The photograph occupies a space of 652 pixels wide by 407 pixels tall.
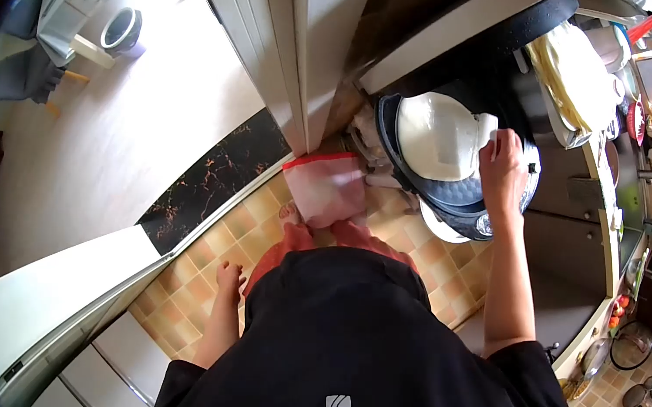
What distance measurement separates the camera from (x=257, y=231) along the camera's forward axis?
127.8 centimetres

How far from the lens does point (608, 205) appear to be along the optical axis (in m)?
0.60

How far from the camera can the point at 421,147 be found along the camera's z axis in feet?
1.50

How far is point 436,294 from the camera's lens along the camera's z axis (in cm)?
140.0

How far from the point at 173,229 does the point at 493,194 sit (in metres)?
1.39

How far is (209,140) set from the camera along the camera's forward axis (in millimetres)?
1234

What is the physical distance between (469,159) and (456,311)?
1.36 m

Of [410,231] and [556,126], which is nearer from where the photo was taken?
[556,126]

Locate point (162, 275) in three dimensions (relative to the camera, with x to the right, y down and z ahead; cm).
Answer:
(-91.1, 37.5, 124.0)

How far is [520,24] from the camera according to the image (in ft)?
0.41

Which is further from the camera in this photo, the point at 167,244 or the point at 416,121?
the point at 167,244

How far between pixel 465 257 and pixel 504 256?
124.7 centimetres

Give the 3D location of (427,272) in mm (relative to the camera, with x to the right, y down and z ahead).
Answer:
(570, 393, 1408)

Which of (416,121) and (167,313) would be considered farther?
(167,313)

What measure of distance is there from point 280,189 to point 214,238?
421mm

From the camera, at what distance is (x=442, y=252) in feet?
4.63

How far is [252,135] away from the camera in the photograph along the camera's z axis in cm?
129.7

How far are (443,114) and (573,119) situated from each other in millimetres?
262

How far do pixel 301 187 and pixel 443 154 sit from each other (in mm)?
804

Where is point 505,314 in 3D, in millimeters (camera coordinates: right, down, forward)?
(256, 161, 301)

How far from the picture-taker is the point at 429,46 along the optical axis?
0.579 feet
